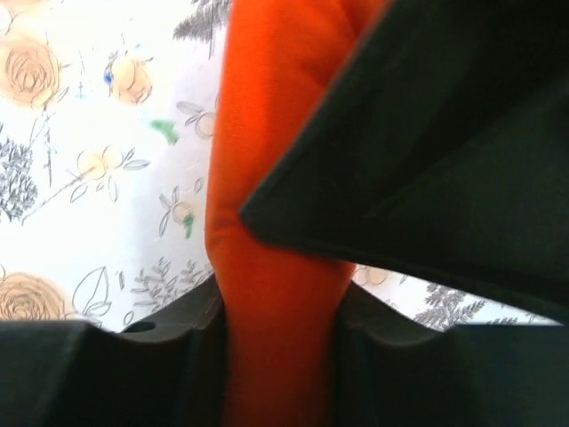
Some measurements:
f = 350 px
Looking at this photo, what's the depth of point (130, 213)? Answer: 15.1 cm
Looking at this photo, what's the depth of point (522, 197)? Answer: 5.9 cm
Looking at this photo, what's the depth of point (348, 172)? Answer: 7.3 cm
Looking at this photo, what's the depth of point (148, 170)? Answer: 14.8 cm
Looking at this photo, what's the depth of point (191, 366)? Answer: 6.4 cm
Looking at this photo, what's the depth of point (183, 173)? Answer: 14.9 cm
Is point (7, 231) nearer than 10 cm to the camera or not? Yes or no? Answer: no
